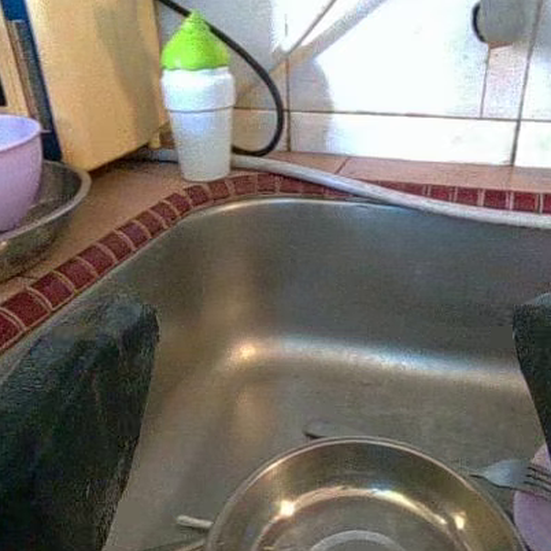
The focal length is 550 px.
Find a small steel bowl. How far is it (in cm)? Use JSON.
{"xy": [350, 522], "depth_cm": 31.4}
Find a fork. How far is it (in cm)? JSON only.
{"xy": [514, 473], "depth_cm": 34.7}
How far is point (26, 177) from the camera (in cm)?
29.9
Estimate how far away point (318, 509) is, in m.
0.321
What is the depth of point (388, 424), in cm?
40.0
